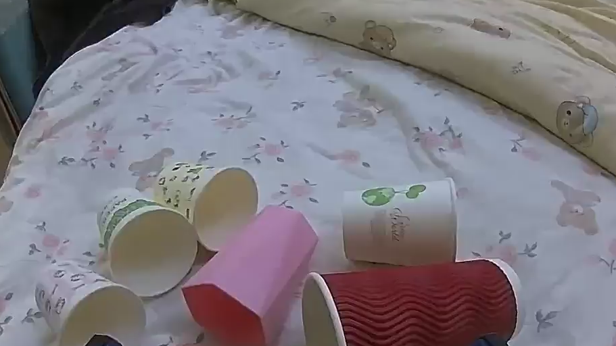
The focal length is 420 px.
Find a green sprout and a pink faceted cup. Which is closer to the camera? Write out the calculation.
Green sprout: pixel (379, 196), depth ~ 29.7 cm
Pink faceted cup: pixel (255, 278), depth ~ 26.0 cm
Compare the depths: 26.0 < 29.7
Closer to the camera: pink faceted cup
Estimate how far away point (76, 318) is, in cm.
23.9
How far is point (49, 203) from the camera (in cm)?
39.5
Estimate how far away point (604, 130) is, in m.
0.327
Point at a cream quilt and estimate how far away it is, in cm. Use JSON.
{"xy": [583, 40], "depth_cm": 44.1}
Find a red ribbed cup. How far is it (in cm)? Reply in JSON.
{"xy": [414, 332], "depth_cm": 20.7}
